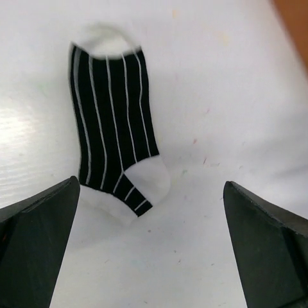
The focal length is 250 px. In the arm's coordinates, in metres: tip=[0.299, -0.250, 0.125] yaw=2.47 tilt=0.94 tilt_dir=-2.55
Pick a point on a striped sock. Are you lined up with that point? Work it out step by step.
Striped sock: at (111, 122)
Spot straight below the gripper: (111, 172)
Error right in the picture ~ 0.000 m
Error up in the picture ~ 0.052 m
Picture right, in the arm's axes = (cos(yaw), sin(yaw)) = (cos(2.47), sin(2.47)) = (-0.783, 0.622)
Picture up, in the arm's axes = (-sin(yaw), cos(yaw)) = (-0.622, -0.783)
Move = error right * picture right + error up * picture up = 0.000 * (-0.783, 0.622) + 0.052 * (-0.622, -0.783) = (-0.032, -0.041) m
Goal = tip + move = (0.299, -0.250) + (-0.032, -0.041) = (0.267, -0.291) m
Length of the move = sqrt((-0.032)**2 + (-0.041)**2) = 0.052 m
Lined up (within 0.02 m)? 0.052 >= 0.02, so no
